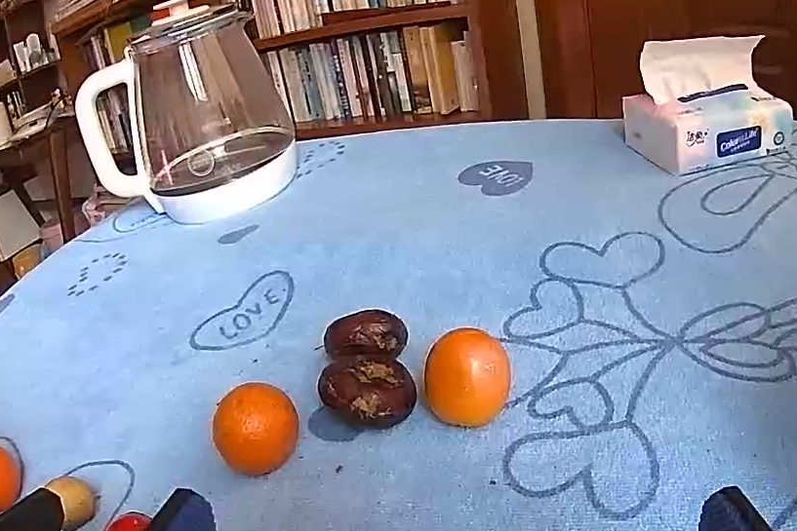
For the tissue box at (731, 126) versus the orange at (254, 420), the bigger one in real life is the tissue box.
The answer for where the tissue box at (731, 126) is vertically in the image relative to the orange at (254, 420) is up.
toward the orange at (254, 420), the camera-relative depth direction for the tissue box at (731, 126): closer
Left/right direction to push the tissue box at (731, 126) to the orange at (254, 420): left.
